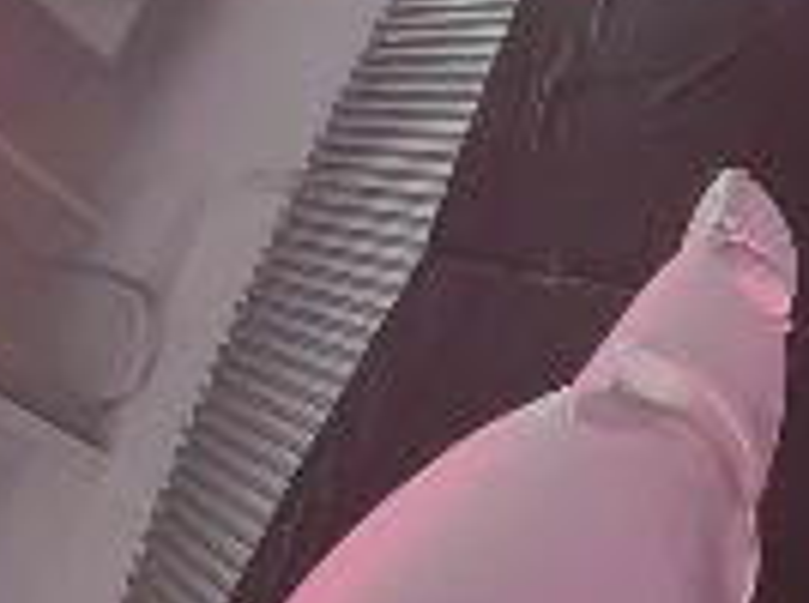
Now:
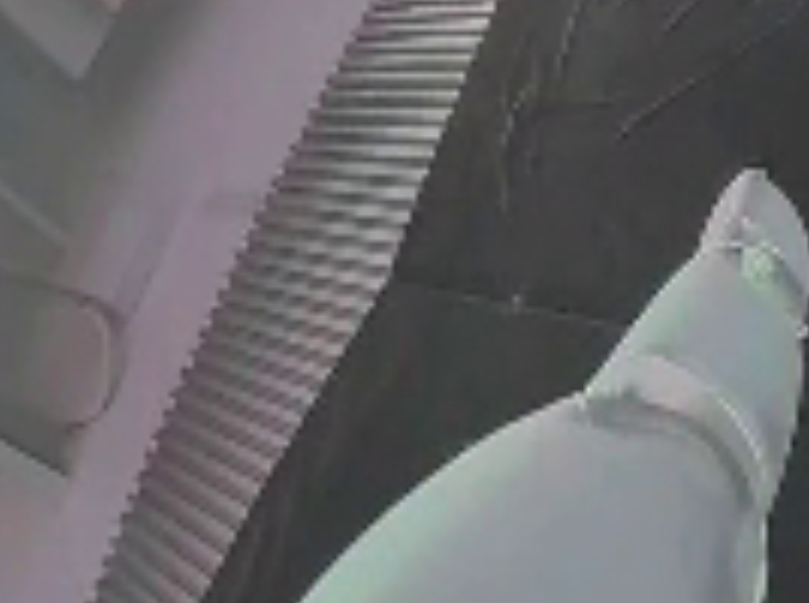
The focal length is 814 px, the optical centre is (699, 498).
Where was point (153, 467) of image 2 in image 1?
[191, 441]
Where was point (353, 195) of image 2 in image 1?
[388, 170]
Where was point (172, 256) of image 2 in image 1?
[206, 232]
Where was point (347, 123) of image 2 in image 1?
[380, 99]
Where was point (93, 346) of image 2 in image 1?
[128, 323]
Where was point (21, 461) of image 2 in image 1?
[58, 437]
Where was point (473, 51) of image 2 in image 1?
[506, 24]
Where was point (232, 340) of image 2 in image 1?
[268, 315]
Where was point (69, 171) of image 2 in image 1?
[101, 151]
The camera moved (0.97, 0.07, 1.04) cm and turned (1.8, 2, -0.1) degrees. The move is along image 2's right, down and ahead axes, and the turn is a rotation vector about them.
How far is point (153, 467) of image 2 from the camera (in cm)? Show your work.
In image 1: (191, 441)
Lens distortion: too large to triangulate
Depth ~ 124.6 cm
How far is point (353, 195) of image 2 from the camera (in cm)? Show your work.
In image 1: (388, 170)
Lens distortion: too large to triangulate
Depth ~ 123.2 cm
